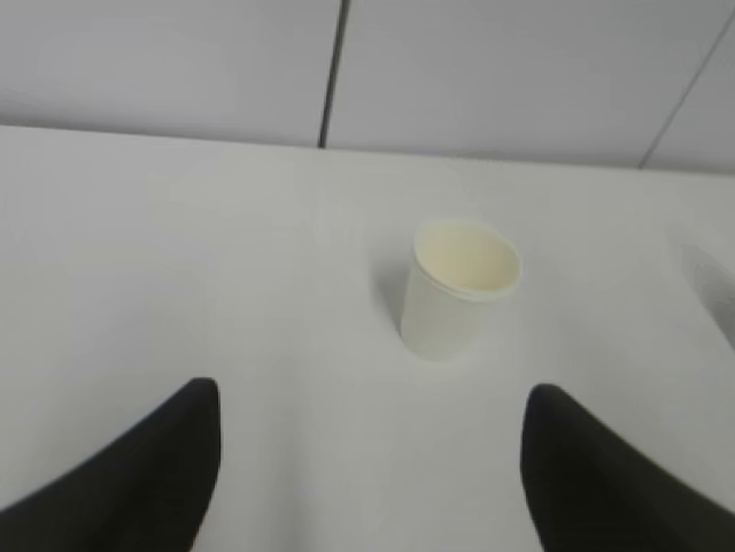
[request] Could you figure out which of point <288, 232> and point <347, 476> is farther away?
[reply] Point <288, 232>.
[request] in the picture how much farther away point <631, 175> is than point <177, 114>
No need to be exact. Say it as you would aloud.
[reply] Eleven centimetres.
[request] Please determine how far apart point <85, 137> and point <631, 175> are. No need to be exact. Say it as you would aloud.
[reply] Fifty-nine centimetres.
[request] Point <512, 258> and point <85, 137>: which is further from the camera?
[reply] Point <85, 137>.
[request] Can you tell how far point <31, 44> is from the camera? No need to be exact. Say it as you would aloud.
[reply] Forty-nine centimetres.
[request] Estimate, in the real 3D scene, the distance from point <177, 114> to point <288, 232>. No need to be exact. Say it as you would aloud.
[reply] Eighteen centimetres.
